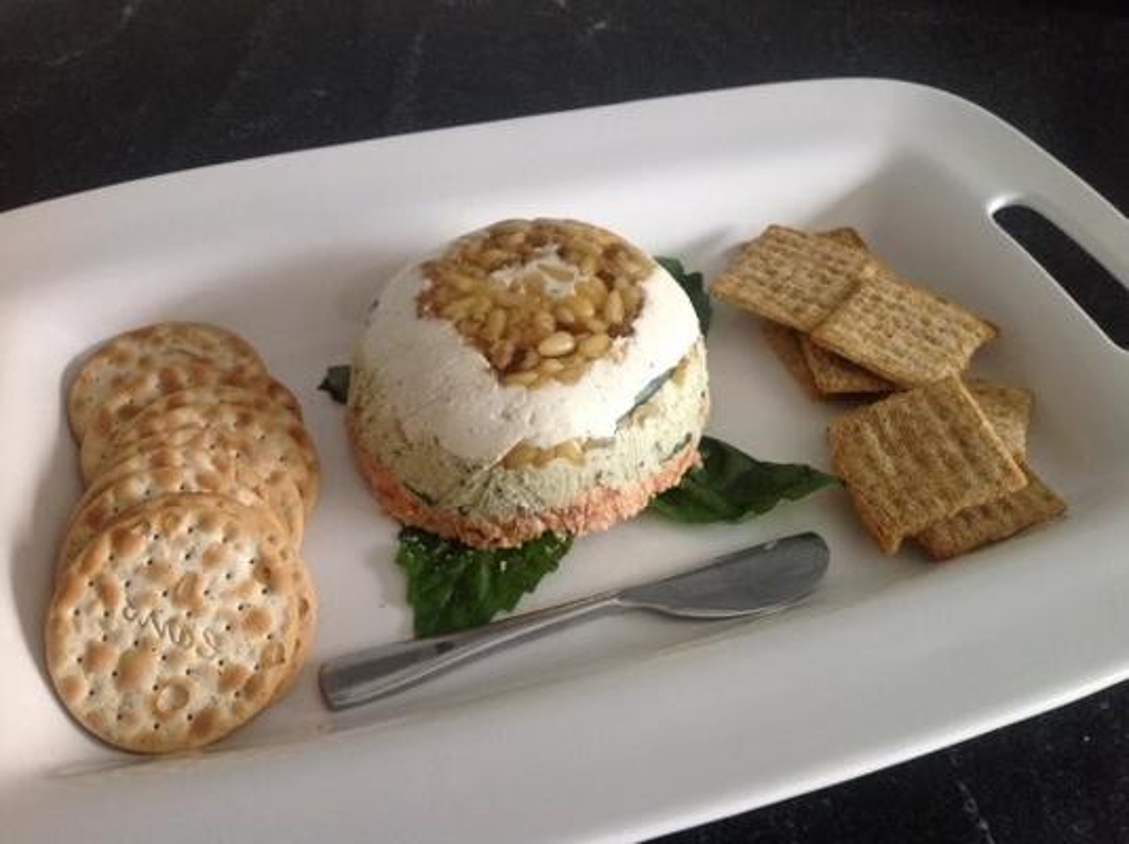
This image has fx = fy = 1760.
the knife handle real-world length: 0.079 metres
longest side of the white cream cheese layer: 0.086 metres
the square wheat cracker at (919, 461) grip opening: 0.046 metres
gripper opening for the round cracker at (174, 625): 0.066 metres
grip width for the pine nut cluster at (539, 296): 0.060 metres
